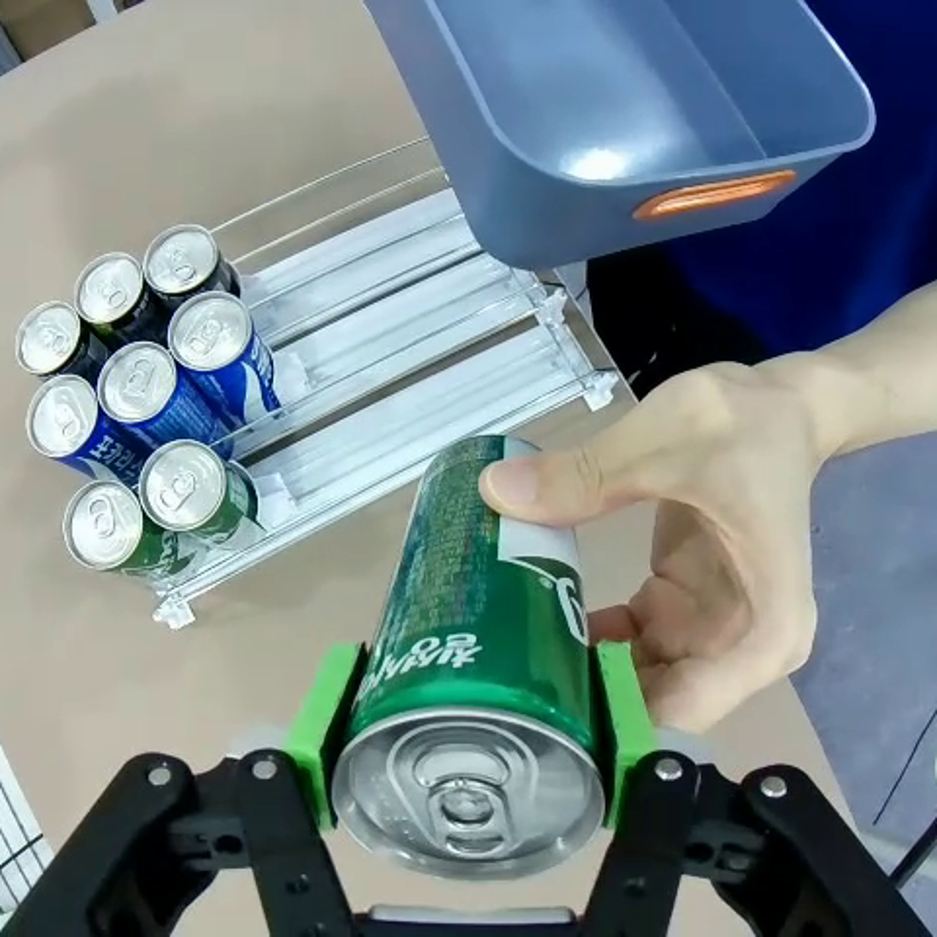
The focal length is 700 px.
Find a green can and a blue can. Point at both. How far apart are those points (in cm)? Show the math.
Green can: at (467, 775), depth ≈ 11.2 cm
Blue can: at (215, 342), depth ≈ 39.2 cm
Offset across the image ≈ 19.8 cm
Depth offset = 39.2 - 11.2 = 28.0 cm
Distance = √(offset across the image² + depth offset²) = √(19.8² + 28.0²) = 34.3 cm
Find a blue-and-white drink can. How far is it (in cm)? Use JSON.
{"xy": [145, 395], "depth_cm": 37.9}
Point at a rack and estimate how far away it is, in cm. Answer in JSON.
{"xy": [414, 346], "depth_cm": 53.9}
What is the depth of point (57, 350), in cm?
39.8
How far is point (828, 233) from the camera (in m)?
0.461
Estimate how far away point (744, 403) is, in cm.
19.8
